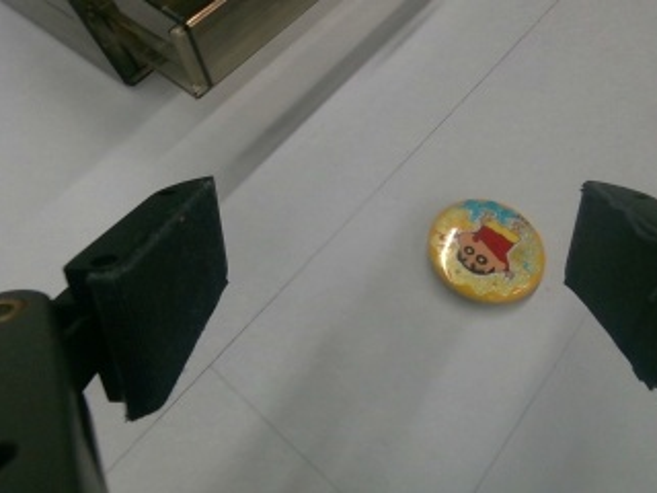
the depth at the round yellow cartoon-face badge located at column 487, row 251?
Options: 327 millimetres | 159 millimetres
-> 159 millimetres
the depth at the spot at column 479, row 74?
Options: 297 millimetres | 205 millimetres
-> 205 millimetres
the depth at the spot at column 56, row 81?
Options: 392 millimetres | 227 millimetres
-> 227 millimetres
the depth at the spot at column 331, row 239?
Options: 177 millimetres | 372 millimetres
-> 177 millimetres
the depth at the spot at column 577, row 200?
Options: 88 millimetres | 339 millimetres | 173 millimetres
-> 173 millimetres
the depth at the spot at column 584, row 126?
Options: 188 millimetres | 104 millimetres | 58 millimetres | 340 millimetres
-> 188 millimetres
